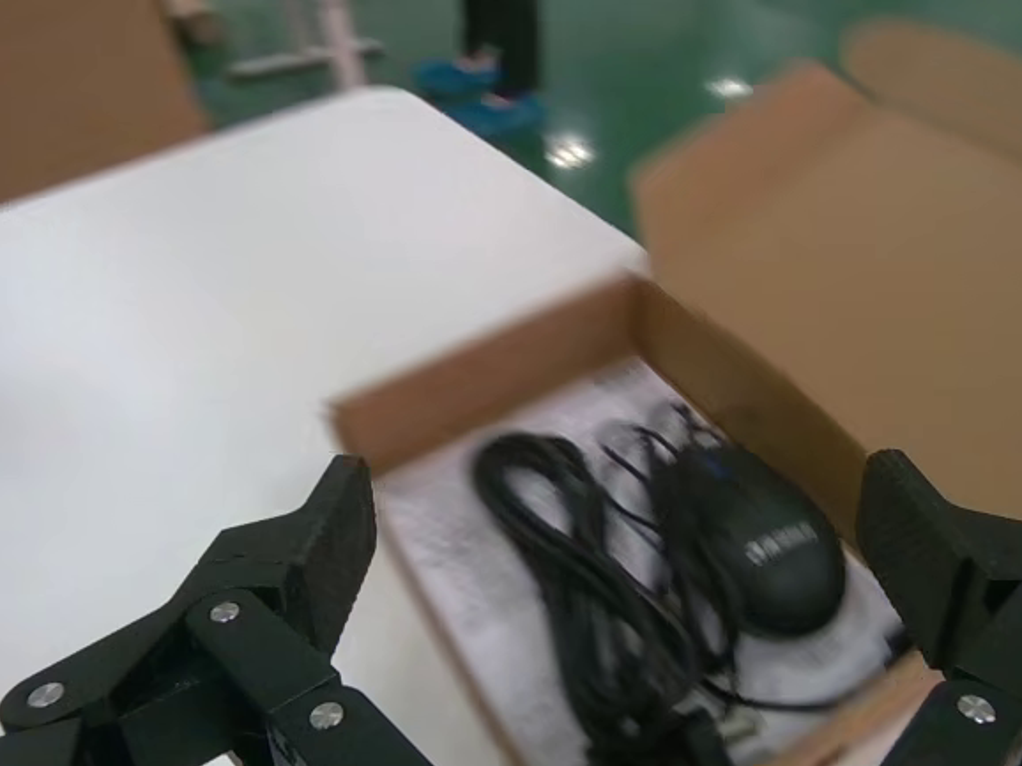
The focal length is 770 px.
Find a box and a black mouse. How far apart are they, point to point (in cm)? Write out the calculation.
Box: pixel (989, 260), depth ≈ 34.6 cm
Black mouse: pixel (770, 543), depth ≈ 30.3 cm
Offset across the image ≈ 16.4 cm
Depth offset = 34.6 - 30.3 = 4.3 cm
Distance = √(offset across the image² + depth offset²) = √(16.4² + 4.3²) = 17.0 cm
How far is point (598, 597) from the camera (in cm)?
30.9
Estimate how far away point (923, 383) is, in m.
0.325
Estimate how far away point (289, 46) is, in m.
2.673
